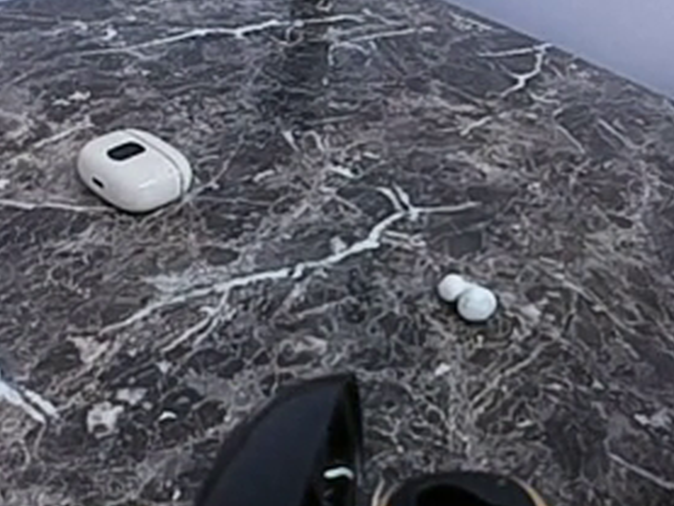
Question: Point column 6, row 395 is how far from the camera in inches? Roughly is fine.
Answer: 11 inches

Question: What is the Euclidean distance between point column 402, row 79 and point column 103, row 183 in inches? Roughly is fine.
Answer: 11 inches

Question: Using depth, how far is point column 264, row 93 from point column 478, row 463 in inches? Roughly is fine.
Answer: 12 inches

Question: How much distance separates the camera from point column 103, row 183 in inches? Roughly is fine.
Answer: 15 inches

Question: the camera and point column 25, row 443 less than 20 inches apart? (Y/N)
Answer: Y

Question: How far from the camera would you say point column 188, row 52 is in inches? Roughly is fine.
Answer: 22 inches

Question: Need depth of point column 264, row 93 from the camera. Measure in inches. Roughly is fine.
Answer: 21 inches

Question: What's the as-the-crow-flies distance from point column 25, row 443 to point column 6, row 395 in inches? Roughly is fine.
Answer: 1 inch

